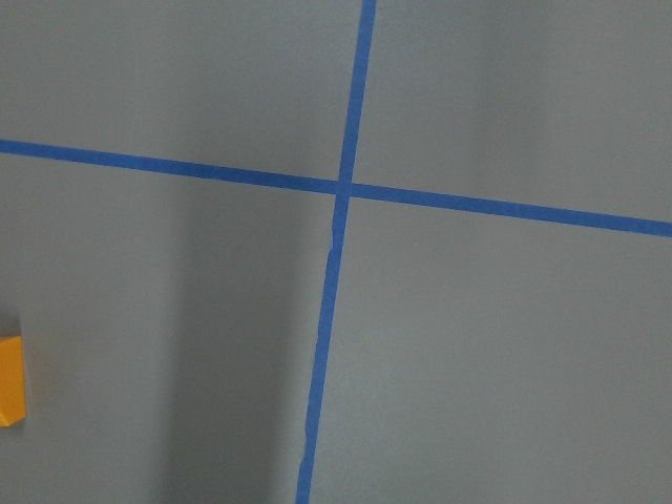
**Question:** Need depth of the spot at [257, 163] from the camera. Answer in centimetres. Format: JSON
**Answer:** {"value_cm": 35.2}

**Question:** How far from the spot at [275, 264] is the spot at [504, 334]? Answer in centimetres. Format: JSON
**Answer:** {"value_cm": 17.2}

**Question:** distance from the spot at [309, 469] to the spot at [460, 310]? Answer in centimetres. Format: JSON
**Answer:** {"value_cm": 16.2}

